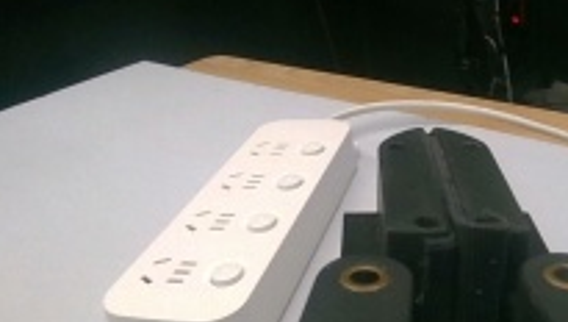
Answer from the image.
point [447, 20] to the power strip seen at [239, 231] dist (cm) = 151
farther of the power strip seen at [239, 231] and point [261, 87] = point [261, 87]
depth at point [333, 23] (cm) = 169
depth at point [447, 20] (cm) = 167
farther item, point [489, 51] vs point [256, 117] = point [489, 51]
point [538, 198] range from camera (cm) = 35
point [400, 20] z distance from camera (cm) = 168
